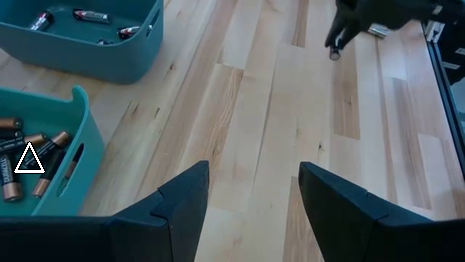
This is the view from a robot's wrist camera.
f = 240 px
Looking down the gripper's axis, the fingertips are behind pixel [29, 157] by 12.0 centimetres.
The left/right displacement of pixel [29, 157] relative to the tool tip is 22.2 centimetres left.
